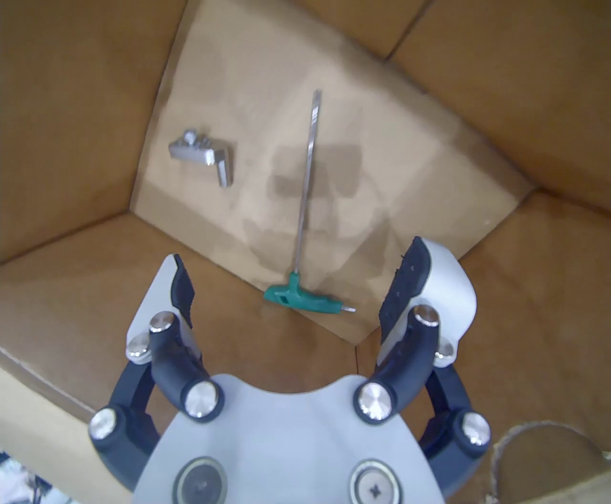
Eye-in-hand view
Is the spot at pixel column 206, row 65 at a shallower depth than the spot at pixel column 198, row 262? Write 1 for yes and 0 for no.
Answer: 1
what is distance of the spot at pixel column 133, row 267 to the camera
Answer: Roughly 18.3 centimeters.
What is the distance between the camera and the spot at pixel column 93, row 218?
Answer: Roughly 18.8 centimeters.
Not the pixel distance, the real one: how far is the spot at pixel column 117, row 325 from the spot at pixel column 93, row 218?
Answer: Roughly 10.3 centimeters.
What's the camera's distance to the spot at pixel column 339, row 237?
Answer: Roughly 20.4 centimeters.
what depth is the spot at pixel column 117, row 325 at
Answer: Roughly 14.7 centimeters.
Range to the spot at pixel column 219, row 299?
Answer: Roughly 21.0 centimeters.
